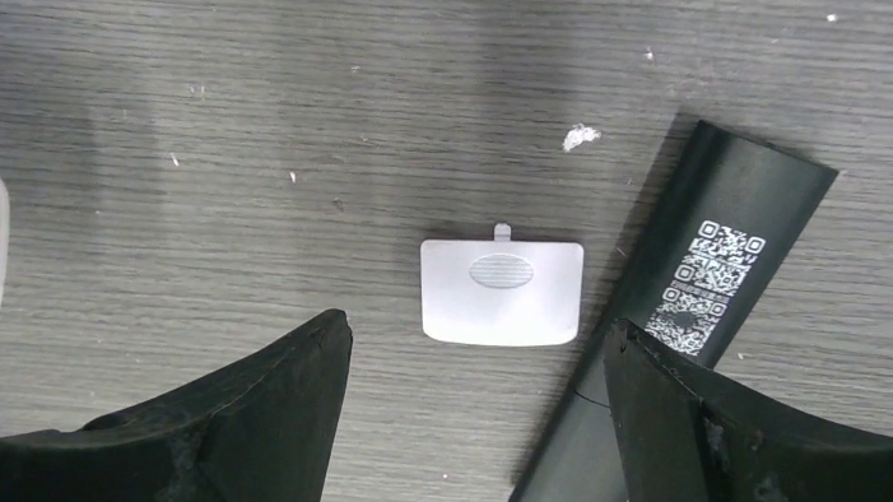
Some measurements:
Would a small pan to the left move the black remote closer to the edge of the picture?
Yes
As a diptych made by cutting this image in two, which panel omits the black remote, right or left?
Left
